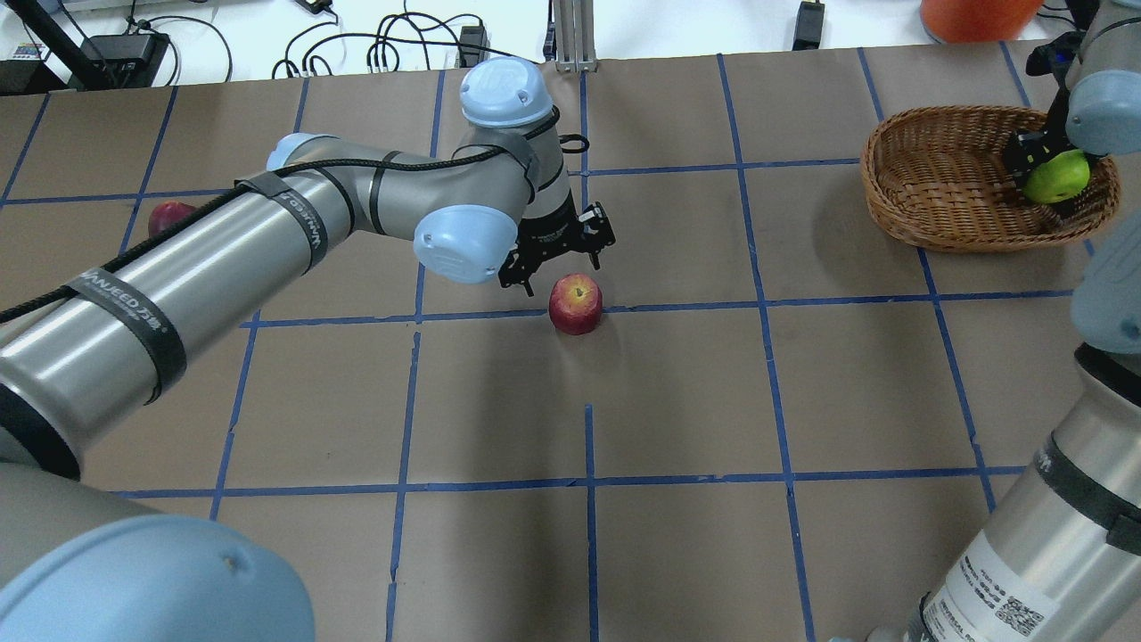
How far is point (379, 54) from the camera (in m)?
1.172
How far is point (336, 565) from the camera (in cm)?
76.3
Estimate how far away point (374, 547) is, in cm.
76.7
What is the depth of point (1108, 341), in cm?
34.0
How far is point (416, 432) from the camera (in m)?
0.826
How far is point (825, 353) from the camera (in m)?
0.837
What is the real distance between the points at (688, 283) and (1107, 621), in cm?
58.9
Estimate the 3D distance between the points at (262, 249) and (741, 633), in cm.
63.5
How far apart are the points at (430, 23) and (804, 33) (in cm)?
72.3
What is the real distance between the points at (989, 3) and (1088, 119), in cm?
60.4
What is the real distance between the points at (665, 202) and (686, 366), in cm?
26.7
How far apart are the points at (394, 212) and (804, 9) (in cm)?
103.4
